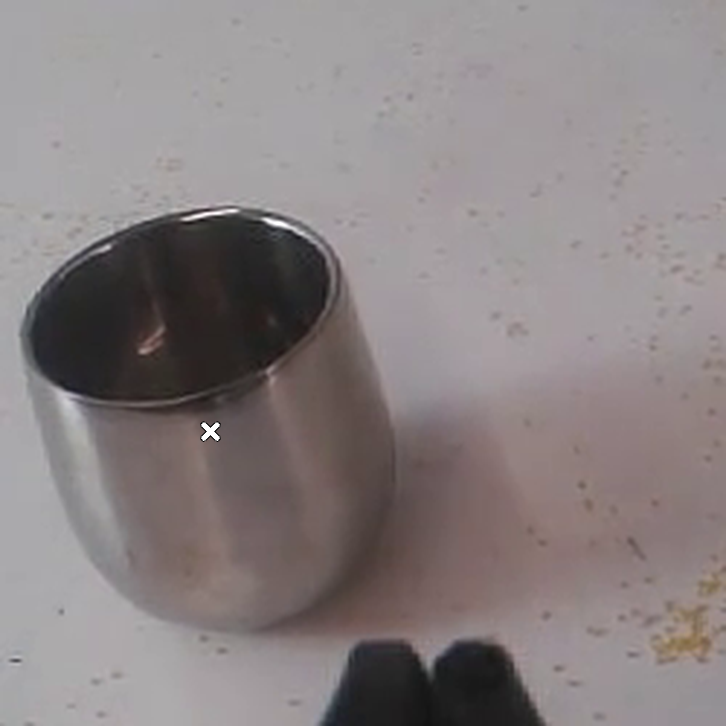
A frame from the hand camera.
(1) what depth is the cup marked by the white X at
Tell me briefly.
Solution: I'd say 27.1 centimetres.
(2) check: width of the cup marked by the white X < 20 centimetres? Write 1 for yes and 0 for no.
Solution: 1
